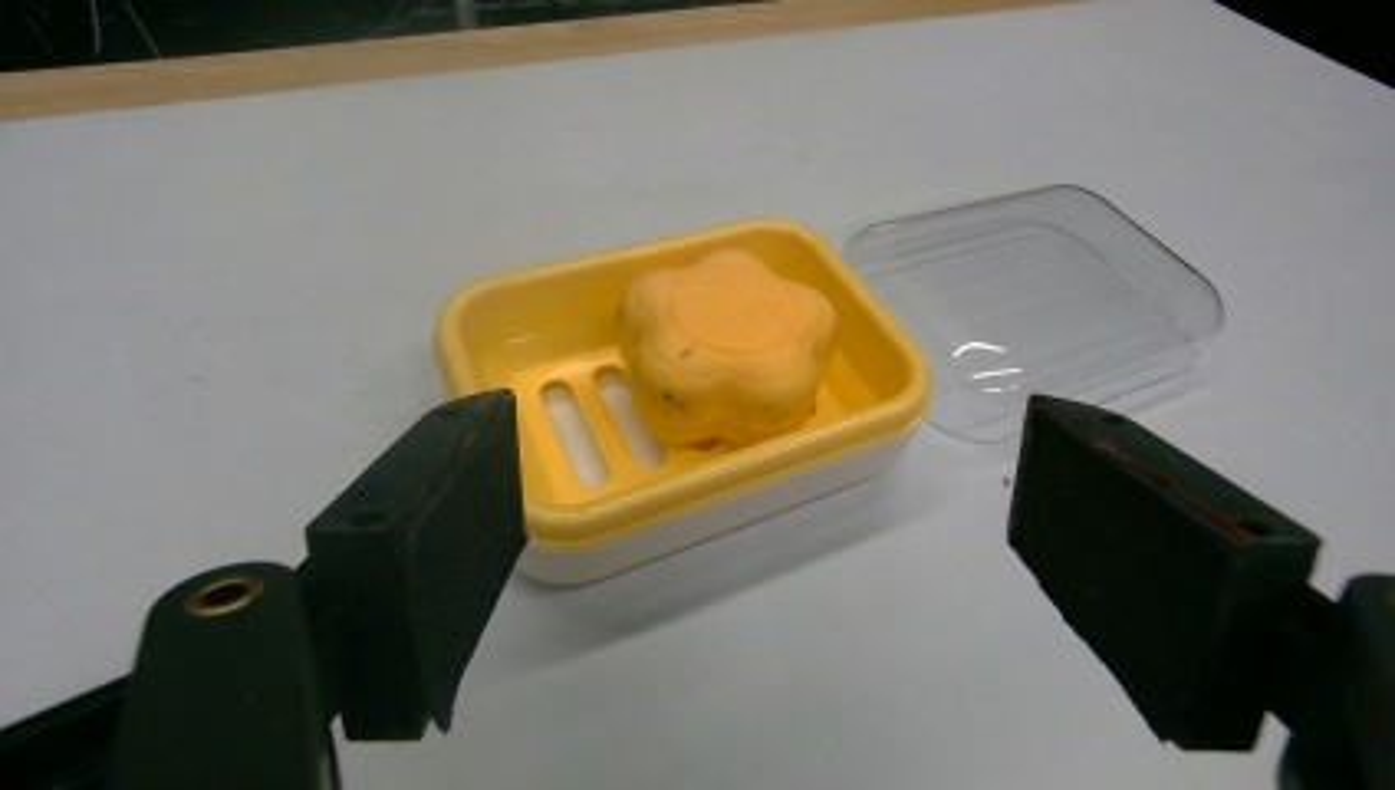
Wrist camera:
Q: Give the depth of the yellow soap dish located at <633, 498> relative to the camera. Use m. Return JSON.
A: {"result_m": 0.170}
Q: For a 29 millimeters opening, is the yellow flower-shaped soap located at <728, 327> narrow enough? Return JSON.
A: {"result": false}
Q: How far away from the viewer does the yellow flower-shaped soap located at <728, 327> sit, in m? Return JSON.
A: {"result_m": 0.196}
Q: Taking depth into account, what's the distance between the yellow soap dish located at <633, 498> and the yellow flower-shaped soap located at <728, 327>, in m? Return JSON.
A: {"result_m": 0.055}
